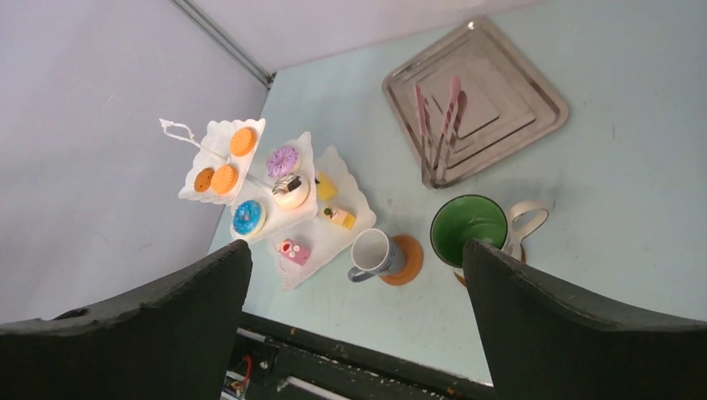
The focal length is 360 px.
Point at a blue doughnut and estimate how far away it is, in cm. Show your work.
Position in the image: (248, 212)
Opposite edges: (238, 232), (255, 201)
Apparent size = sqrt((255 - 238)^2 + (232 - 201)^2) = 35 px
Actual size: about 6.4 cm
Distance = focal length * actual size / apparent size = 360 * 6.4 / 35 = 65.8 cm
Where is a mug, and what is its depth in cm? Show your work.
Position in the image: (376, 253)
Opposite edges: (368, 229), (378, 275)
Apparent size = sqrt((378 - 368)^2 + (275 - 229)^2) = 47 px
Actual size: about 7.6 cm
Distance = focal length * actual size / apparent size = 360 * 7.6 / 47 = 58.2 cm
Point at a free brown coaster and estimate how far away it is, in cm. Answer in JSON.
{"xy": [411, 247], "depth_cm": 63.0}
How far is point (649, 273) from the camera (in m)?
0.447
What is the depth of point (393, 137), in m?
0.757
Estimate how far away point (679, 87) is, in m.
0.514
